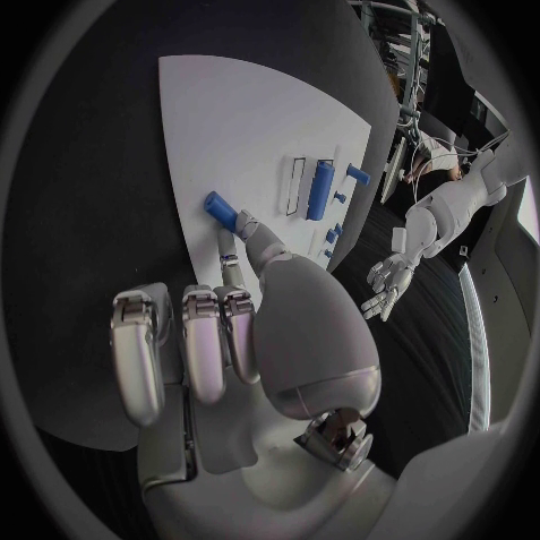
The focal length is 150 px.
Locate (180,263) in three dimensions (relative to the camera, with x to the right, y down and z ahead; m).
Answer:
(-0.081, -0.005, 0.124)

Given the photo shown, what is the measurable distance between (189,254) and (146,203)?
52 millimetres

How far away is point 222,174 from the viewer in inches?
4.34

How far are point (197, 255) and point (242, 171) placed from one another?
7.3 cm

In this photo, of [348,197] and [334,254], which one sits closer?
[348,197]

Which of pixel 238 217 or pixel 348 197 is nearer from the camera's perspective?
pixel 238 217

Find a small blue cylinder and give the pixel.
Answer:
[220,210]

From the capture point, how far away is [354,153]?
0.796 ft

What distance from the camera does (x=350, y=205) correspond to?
38.5cm

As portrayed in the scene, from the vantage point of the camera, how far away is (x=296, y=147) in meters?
0.146

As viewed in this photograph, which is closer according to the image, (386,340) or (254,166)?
(254,166)

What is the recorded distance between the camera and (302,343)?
55 millimetres

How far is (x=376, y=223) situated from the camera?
1.653 m

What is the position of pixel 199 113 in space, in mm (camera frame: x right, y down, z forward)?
(-46, -83, 74)

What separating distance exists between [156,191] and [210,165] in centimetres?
4.2

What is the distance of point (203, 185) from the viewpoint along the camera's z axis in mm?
103

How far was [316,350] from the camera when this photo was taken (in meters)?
0.051

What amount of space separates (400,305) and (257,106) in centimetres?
140.6
